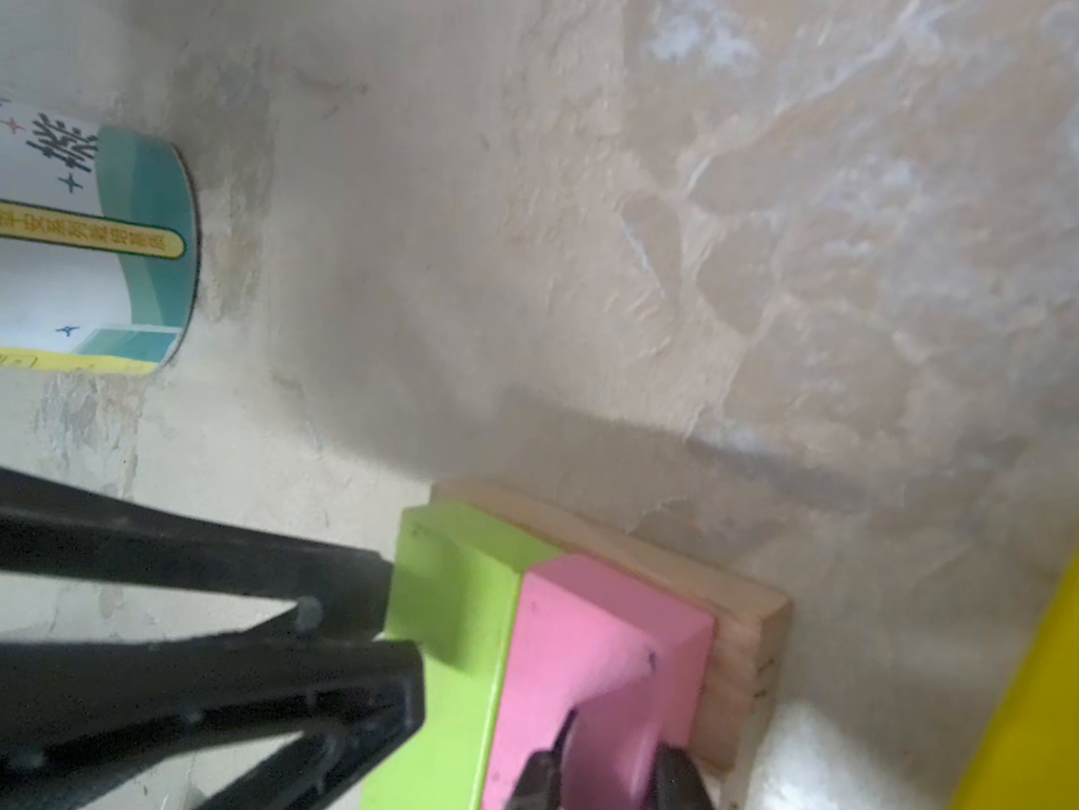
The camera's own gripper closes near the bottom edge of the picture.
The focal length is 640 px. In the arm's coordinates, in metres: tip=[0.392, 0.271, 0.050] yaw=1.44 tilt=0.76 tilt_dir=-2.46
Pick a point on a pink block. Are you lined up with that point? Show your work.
Pink block: pixel (609, 646)
Where the gripper would land if lowered vertically: (604, 792)
Offset right in the picture: about 0.001 m
Offset up in the picture: about 0.020 m
Picture right, in the arm's axes = (cos(yaw), sin(yaw)) = (cos(1.44), sin(1.44)) = (0.130, 0.991)
Picture up, in the arm's axes = (-sin(yaw), cos(yaw)) = (-0.991, 0.130)
Move = offset right * picture right + offset up * picture up = 0.001 * (0.130, 0.991) + 0.020 * (-0.991, 0.130) = (-0.020, 0.004) m
New position = tip + move = (0.392, 0.271) + (-0.020, 0.004) = (0.372, 0.275) m
Distance to move = sqrt((-0.020)^2 + 0.004^2) = 0.02040 m
Lined up (within 0.02 m)? 0.02040 >= 0.02, so no
